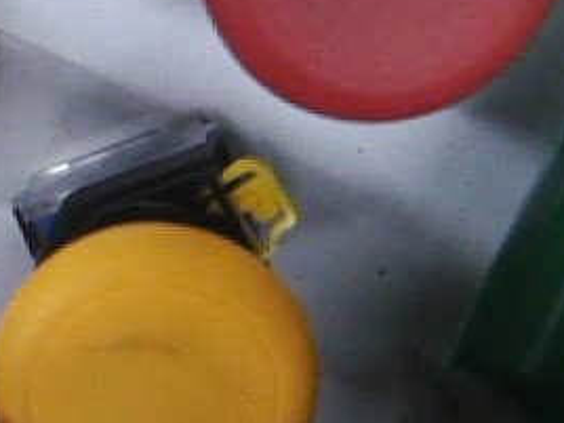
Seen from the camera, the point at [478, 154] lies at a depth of 7.6 inches.
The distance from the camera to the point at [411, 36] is 4.3 inches.
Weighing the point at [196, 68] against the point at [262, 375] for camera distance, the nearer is the point at [262, 375].
